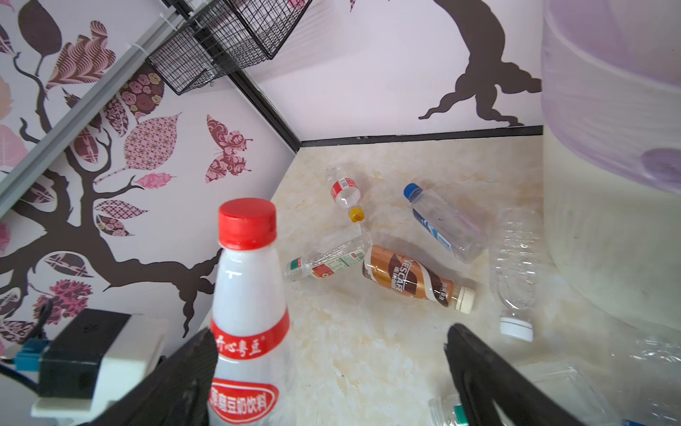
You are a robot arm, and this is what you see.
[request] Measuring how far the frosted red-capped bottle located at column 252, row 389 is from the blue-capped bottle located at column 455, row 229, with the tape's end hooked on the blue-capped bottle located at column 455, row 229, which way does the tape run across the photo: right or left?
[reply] left
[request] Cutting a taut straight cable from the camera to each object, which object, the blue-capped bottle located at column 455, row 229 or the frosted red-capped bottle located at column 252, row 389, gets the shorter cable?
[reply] the frosted red-capped bottle
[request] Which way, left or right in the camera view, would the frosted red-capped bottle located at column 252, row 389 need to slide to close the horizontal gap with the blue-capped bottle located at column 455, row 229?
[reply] right
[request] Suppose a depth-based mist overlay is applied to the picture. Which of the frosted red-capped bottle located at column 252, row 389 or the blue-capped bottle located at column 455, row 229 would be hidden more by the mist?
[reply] the blue-capped bottle
